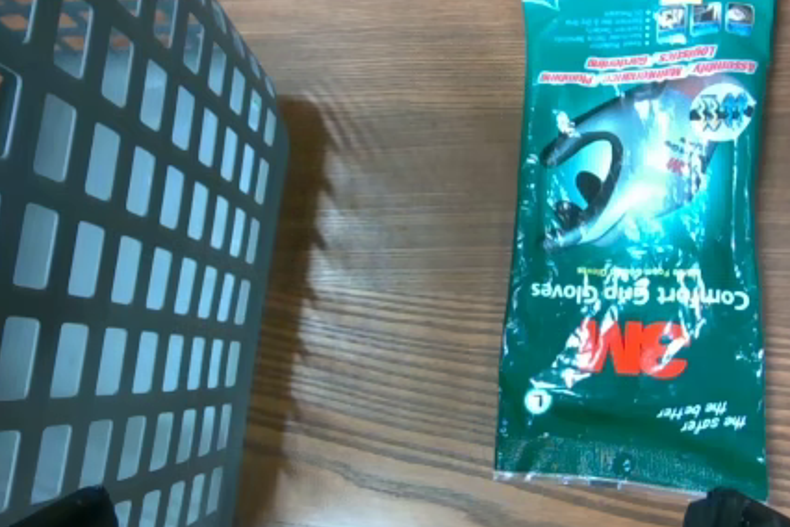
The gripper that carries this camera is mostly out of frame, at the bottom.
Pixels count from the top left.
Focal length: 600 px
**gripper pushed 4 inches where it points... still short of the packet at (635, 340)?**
Yes.

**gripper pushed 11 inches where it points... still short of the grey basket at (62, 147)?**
No.

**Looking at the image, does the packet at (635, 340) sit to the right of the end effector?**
Yes.

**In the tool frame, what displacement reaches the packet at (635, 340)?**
4.9 inches to the right; 3.5 inches down; 8.6 inches forward.

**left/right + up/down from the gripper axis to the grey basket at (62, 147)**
4.5 inches to the left; 1.3 inches up.

